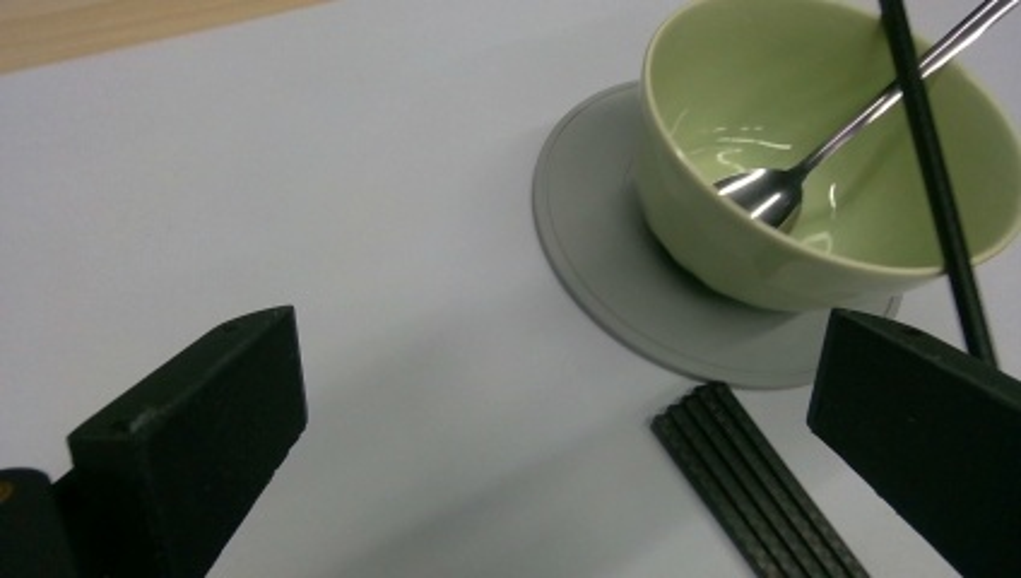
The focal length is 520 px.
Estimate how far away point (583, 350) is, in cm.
19.2
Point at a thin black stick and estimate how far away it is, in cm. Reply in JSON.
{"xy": [913, 104], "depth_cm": 16.3}
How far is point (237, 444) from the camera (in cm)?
6.7
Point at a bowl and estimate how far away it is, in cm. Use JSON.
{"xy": [764, 71], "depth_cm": 21.0}
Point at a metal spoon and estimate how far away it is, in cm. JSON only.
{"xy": [764, 189], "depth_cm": 19.3}
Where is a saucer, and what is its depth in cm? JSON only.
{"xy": [718, 340], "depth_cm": 19.4}
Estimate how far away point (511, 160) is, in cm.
23.3
